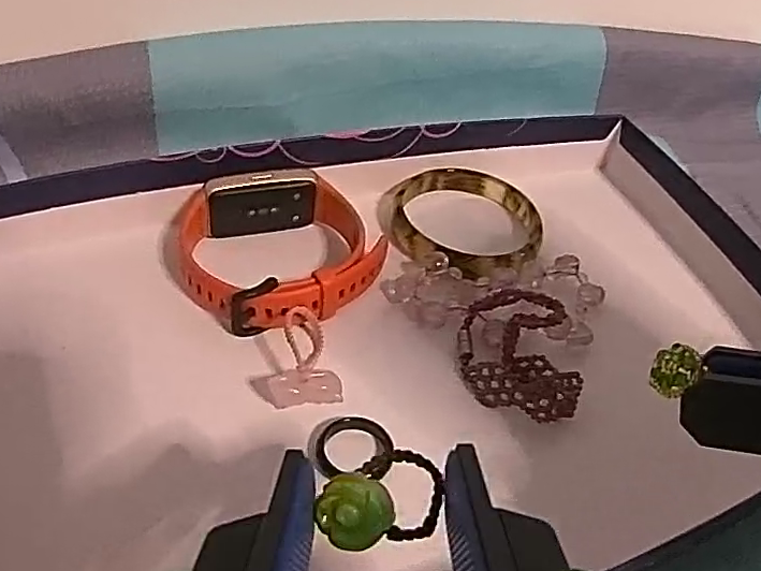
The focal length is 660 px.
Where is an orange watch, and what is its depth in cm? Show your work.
Position in the image: (253, 204)
Edge pixels: (179, 270), (364, 227)
Size in the image = √((364 − 179)² + (270 − 227)²) = 190 px
Actual size ≈ 6.8 cm
Distance from the camera = focal length × actual size ÷ size in the image = 660 × 6.8 ÷ 190 = 23.6 cm
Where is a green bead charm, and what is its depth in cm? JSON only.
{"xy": [355, 509], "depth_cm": 12.0}
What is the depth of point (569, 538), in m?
0.175
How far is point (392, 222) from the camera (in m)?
0.256
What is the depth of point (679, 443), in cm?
20.2
